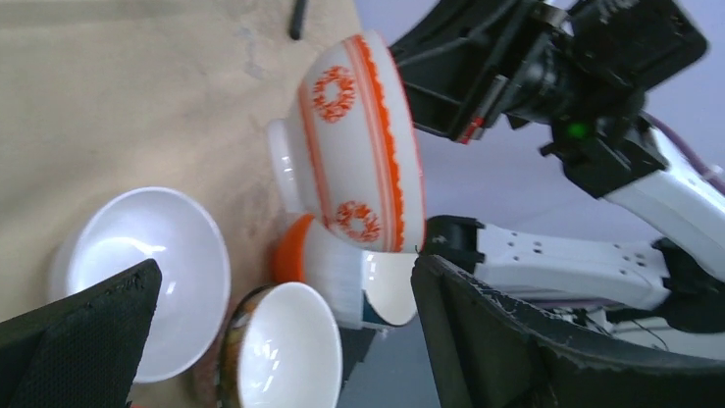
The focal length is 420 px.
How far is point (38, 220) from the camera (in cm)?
24.0
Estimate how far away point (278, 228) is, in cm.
43.5
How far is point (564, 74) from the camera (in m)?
0.295
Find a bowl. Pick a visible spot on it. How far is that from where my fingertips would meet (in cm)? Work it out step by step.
Where the fingertips would meet: pixel (293, 265), depth: about 14.8 cm
Bowl: pixel (341, 143), depth: about 17.4 cm
Forward = object depth - fingertip depth = 17.4 - 14.8 = 2.6 cm
Right of the fingertips: about 1.9 cm
Down from the fingertips: about -4.6 cm
Straight-line distance = sqrt(forward^2 + right^2 + down^2) = sqrt(2.6^2 + 1.9^2 + (-4.6)^2) = 5.6 cm
